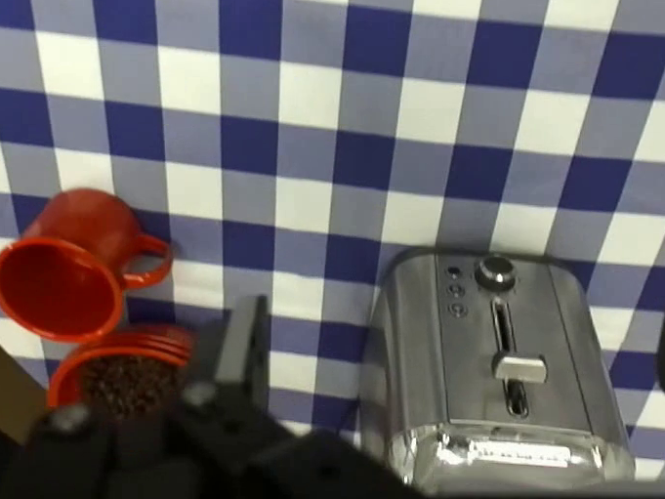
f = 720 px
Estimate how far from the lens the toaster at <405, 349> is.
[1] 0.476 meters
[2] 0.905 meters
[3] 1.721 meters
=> 1
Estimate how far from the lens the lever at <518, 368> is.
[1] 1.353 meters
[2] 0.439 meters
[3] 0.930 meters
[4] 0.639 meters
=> 2
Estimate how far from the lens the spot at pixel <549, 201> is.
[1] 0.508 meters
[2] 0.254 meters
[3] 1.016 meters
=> 1
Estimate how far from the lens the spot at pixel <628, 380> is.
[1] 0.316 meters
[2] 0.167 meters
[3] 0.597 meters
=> 3
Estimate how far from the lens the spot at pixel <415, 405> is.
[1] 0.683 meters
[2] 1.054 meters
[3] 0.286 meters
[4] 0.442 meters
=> 4
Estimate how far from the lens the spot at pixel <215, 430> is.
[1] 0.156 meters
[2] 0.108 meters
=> 2
